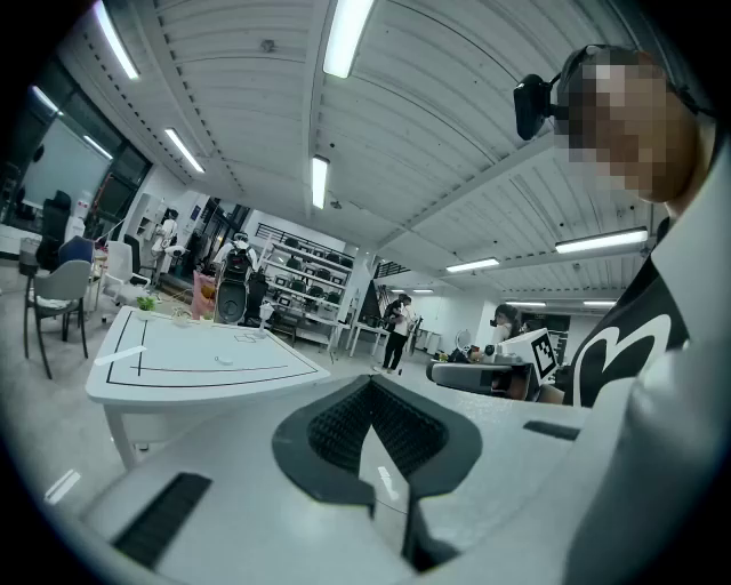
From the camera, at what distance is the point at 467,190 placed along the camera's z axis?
5.790ft

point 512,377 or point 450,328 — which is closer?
point 512,377

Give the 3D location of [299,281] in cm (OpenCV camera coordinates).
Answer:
(-153.2, -20.1, 376.8)

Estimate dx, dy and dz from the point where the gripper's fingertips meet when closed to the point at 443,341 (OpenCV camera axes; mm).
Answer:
(2494, 1610, 5175)

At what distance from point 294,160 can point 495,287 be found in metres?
5.989

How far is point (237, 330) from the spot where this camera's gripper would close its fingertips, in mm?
1017

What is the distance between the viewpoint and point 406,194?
2.447 metres

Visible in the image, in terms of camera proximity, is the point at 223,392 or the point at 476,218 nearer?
the point at 223,392

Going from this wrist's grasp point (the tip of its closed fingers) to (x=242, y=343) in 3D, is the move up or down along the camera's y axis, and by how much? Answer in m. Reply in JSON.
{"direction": "down", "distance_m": 0.198}

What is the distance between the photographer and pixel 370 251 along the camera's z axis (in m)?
4.550

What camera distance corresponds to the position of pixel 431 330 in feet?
18.706

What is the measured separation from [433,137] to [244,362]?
2.347 m

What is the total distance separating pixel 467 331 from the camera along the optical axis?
6.370ft

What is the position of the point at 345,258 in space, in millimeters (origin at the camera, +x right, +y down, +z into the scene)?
(-545, -791, 4240)

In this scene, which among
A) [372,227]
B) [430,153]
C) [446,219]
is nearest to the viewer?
[430,153]

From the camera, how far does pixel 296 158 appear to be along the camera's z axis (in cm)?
217.0

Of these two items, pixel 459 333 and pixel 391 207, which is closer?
pixel 459 333

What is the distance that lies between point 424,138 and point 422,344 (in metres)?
5.786

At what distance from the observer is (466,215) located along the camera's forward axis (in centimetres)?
238.4

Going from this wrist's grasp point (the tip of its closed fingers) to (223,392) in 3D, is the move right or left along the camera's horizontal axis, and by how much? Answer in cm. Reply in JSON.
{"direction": "left", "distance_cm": 39.8}

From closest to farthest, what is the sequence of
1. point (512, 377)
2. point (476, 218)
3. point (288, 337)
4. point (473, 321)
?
point (512, 377) → point (476, 218) → point (288, 337) → point (473, 321)

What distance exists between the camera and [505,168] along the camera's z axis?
1.231 metres

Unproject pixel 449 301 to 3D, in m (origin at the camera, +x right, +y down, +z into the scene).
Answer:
(2.742, 0.355, 5.459)

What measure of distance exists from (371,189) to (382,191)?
170 mm

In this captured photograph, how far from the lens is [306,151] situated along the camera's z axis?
1738 millimetres

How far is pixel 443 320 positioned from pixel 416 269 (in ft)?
6.782

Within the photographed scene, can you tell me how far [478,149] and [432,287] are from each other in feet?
15.708
